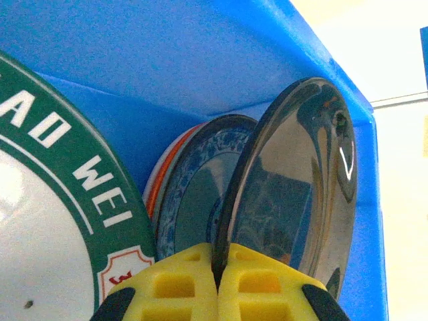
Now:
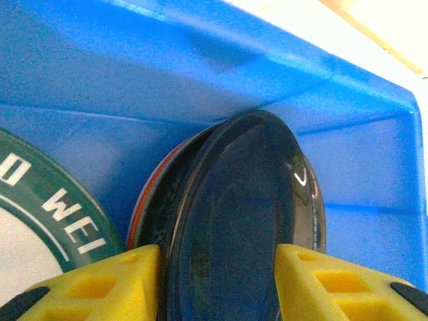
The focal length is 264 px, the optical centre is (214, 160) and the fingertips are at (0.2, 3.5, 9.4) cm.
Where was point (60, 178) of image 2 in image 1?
[95, 145]
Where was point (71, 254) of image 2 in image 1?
[95, 227]
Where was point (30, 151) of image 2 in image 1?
[70, 111]
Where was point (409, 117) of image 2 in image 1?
[369, 126]
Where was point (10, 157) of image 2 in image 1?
[51, 116]
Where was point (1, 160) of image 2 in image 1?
[41, 118]
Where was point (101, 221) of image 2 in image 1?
[131, 193]
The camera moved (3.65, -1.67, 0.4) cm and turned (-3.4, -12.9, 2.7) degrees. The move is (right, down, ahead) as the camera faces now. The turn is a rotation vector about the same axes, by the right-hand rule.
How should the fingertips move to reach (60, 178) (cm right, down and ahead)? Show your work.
Match in image 1: (95, 145)
Lens distortion: small
Without the rotation = (95, 145) rotated by (3.4, 12.9, -2.7) degrees = (160, 135)
Disparity in x = 160 − 60 = 100 px
Pixels from centre = 160 − 214 = -54 px
Depth = (focal length × move right − pixels from centre × move ahead) ÷ disparity = (264 × 3.65 − (-54) × 0.4) ÷ 100 = (963.6 − (-21.6)) ÷ 100 = 985.2 ÷ 100 = 9.9 cm
Right of the camera = (x − centre x) × depth ÷ focal length = (60 − 214) × 9.9 ÷ 264 = -5.8 cm
Down from the camera = (y − centre y) × depth ÷ focal length = (178 − 160) × 9.9 ÷ 264 = 0.7 cm
From the fingertips = (right, down, depth) − fingertips = (-5.8, 0.7, 9.9) − (0.2, 3.5, 9.4) = (-6.0, -2.8, 0.5) cm
If I closed now, would that point be between the fingertips? no
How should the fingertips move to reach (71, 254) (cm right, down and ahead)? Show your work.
Match in image 1: (95, 227)
Lens distortion: small
Without the rotation = (95, 227) rotated by (3.4, 12.9, -2.7) degrees = (165, 210)
Disparity in x = 165 − 71 = 94 px
Pixels from centre = 165 − 214 = -49 px
Depth = (focal length × move right − pixels from centre × move ahead) ÷ disparity = (264 × 3.65 − (-49) × 0.4) ÷ 94 = (963.6 − (-19.6)) ÷ 94 = 983.2 ÷ 94 = 10.5 cm
Right of the camera = (x − centre x) × depth ÷ focal length = (71 − 214) × 10.5 ÷ 264 = -5.7 cm
Down from the camera = (y − centre y) × depth ÷ focal length = (254 − 160) × 10.5 ÷ 264 = 3.7 cm
From the fingertips = (right, down, depth) − fingertips = (-5.7, 3.7, 10.5) − (0.2, 3.5, 9.4) = (-5.9, 0.2, 1.1) cm
If I closed now, would that point be between the fingertips? no
